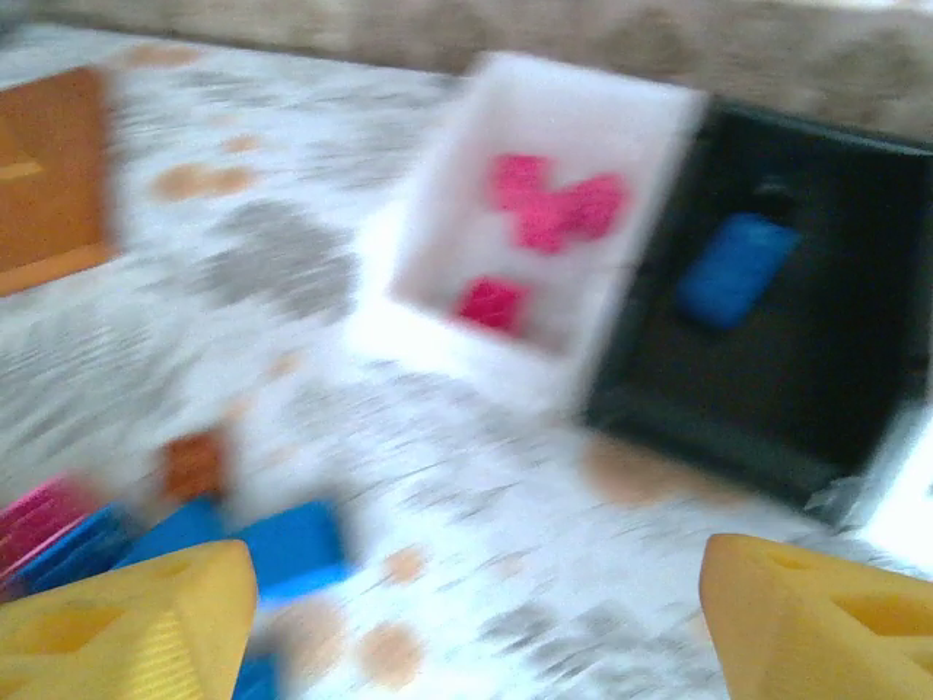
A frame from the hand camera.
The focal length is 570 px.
Prompt: Is the pointing axis of your fingers within 7 millimeters of the white tray @ <438, 232>?
Response: Nope.

Prompt: What advance is still needed to bring the fingertips level with the black tray @ <817, 394>? Use millimetres. A rough figure will do.
Response: Approx. 179 millimeters.

Prompt: Determine whether the black tray @ <817, 394> is positioned to the right of the gripper in the frame.
Response: Yep.

Prompt: Robot self-check: advance 500 millimeters in gripper direction; still short of the white tray @ <438, 232>?
Response: Nope.

